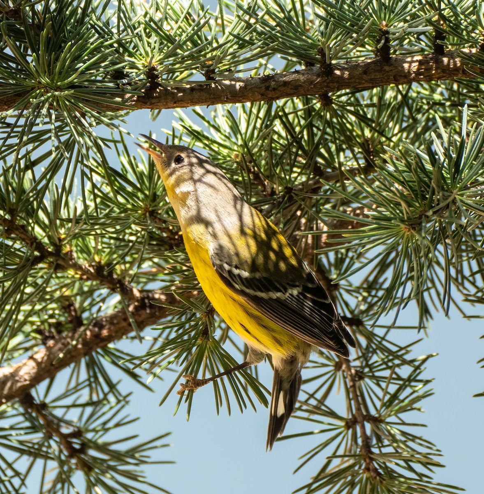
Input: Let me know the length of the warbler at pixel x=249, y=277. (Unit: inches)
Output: 4.4
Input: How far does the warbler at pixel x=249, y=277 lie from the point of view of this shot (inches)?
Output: 12.3
